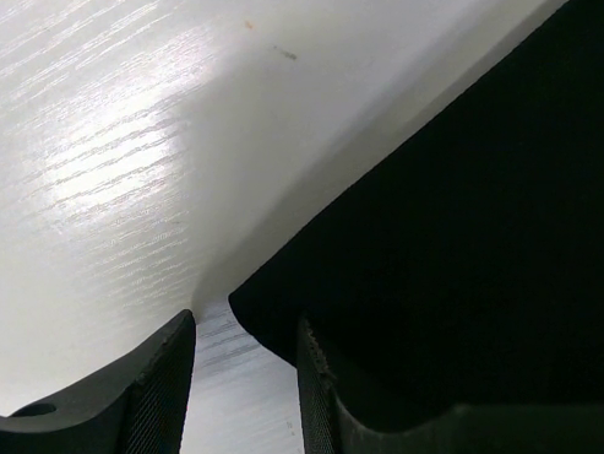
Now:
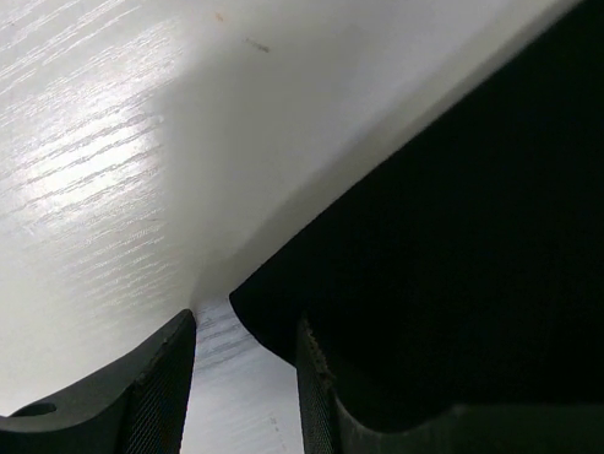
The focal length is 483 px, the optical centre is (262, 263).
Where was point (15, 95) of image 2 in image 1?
[48, 98]
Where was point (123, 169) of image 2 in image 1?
[149, 172]
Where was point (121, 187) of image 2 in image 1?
[147, 189]
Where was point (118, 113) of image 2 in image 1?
[146, 117]
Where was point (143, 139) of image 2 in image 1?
[170, 143]
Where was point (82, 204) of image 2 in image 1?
[109, 205]
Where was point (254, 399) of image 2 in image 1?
[271, 403]
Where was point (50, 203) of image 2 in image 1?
[78, 203]
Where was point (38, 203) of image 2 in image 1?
[67, 202]
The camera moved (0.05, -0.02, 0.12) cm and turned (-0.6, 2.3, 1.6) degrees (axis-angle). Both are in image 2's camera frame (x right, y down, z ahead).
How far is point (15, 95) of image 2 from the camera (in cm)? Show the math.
Match in image 1: (48, 98)
Lens distortion: small
With the camera's turn undone = (48, 98) rotated by (0.6, -2.3, -1.6) degrees = (19, 96)
Shift in x = 19 − 15 = 4 px, too small to triangulate
Depth by eye ≈ 12.3 cm
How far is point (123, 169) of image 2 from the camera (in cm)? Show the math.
Match in image 1: (149, 172)
Lens distortion: small
With the camera's turn undone = (149, 172) rotated by (0.6, -2.3, -1.6) degrees = (125, 169)
Shift in x = 125 − 123 = 2 px, too small to triangulate
Depth by eye ≈ 13.2 cm
